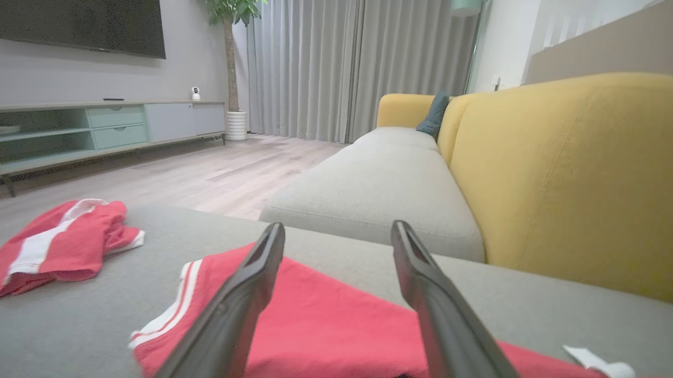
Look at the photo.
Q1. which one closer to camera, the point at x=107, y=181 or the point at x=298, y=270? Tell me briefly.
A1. I'd say the point at x=298, y=270.

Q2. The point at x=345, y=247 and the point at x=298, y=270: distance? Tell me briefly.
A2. They're about 16.2 cm apart.

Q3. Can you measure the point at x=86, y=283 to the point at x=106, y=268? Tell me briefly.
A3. That's roughly 3.0 cm.

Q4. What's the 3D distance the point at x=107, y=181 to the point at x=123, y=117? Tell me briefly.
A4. Estimated: 58.9 cm.

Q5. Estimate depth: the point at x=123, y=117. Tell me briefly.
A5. Close to 204.2 cm.

